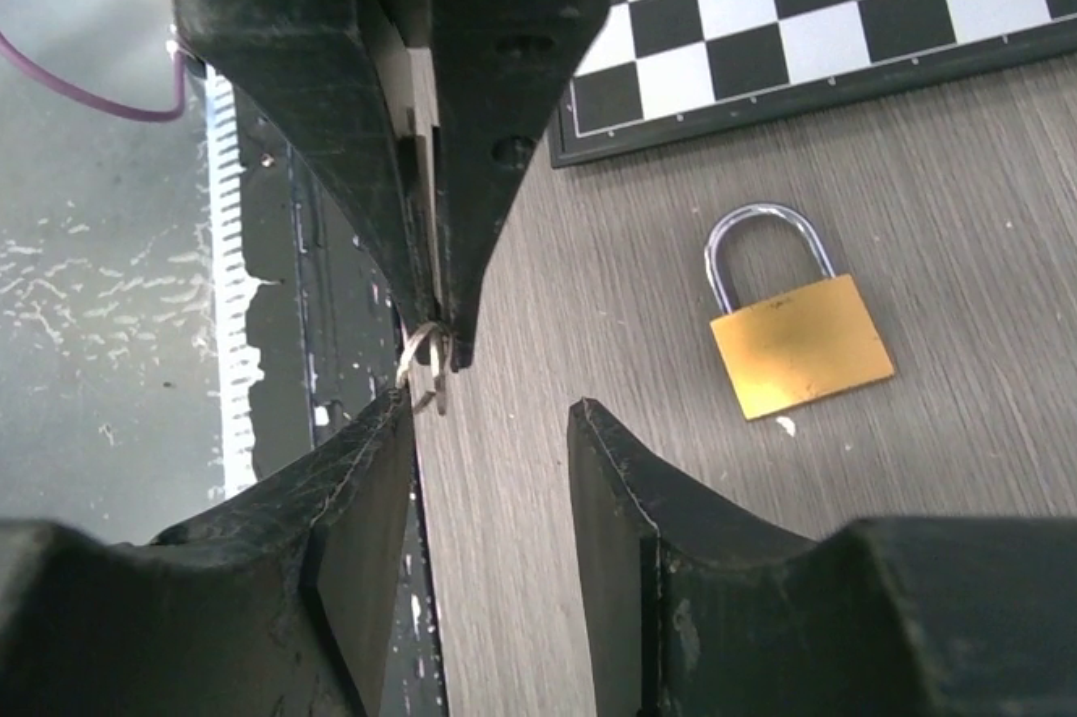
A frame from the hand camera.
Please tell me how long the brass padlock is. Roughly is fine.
Approx. 0.10 m.
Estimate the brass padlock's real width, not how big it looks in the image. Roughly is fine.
Approx. 0.06 m.
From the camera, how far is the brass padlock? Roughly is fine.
Approx. 0.32 m.
